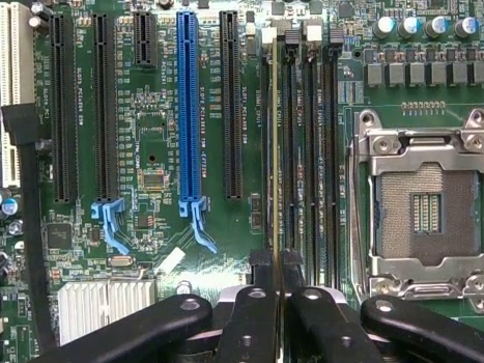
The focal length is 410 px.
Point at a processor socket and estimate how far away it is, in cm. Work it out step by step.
Position in the image: (435, 234)
Opposite edges: (427, 129), (429, 299)
Span in the image = √((429 - 427)² + (299 - 129)²) = 170 px
Actual span ≈ 8.5 cm
Depth = focal length × actual span / span in the image = 410 × 8.5 / 170 = 20.5 cm
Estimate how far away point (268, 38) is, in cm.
18.6
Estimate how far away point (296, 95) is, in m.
0.203
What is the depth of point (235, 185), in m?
0.201
